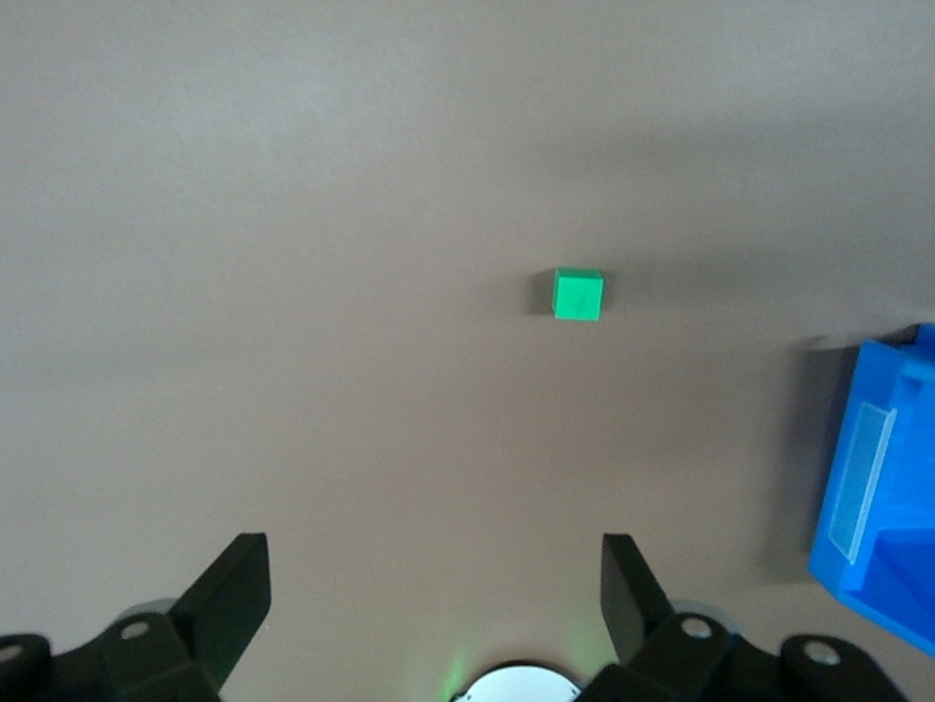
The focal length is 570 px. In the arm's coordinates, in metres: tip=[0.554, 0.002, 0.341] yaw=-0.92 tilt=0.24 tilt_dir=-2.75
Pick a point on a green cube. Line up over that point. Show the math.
Green cube: at (580, 294)
Going straight down, the gripper lands at: (484, 303)
Offset right in the image ≈ 0.080 m
Offset up in the image ≈ 0.014 m
Image right, in the arm's axes = (cos(yaw), sin(yaw)) = (cos(-0.92), sin(-0.92)) = (0.606, -0.796)
Image up, in the arm's axes = (-sin(yaw), cos(yaw)) = (0.796, 0.606)
Move = offset right * image right + offset up * image up = 0.080 * (0.606, -0.796) + 0.014 * (0.796, 0.606) = (0.060, -0.055) m
Goal = tip + move = (0.554, 0.002) + (0.060, -0.055) = (0.614, -0.053) m
Length of the move = sqrt(0.060^2 + (-0.055)^2) = 0.081 m
Already lined up (within 0.02 m)? 0.081 >= 0.02, so no
